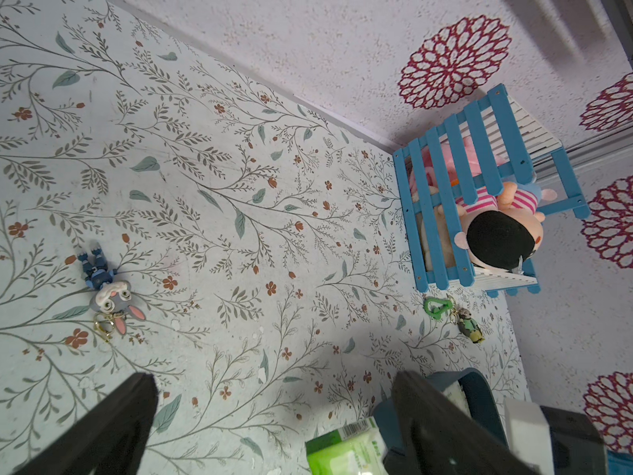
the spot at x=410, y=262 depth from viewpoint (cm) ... 56.5
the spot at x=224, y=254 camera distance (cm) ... 32.7
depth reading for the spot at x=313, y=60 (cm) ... 47.7
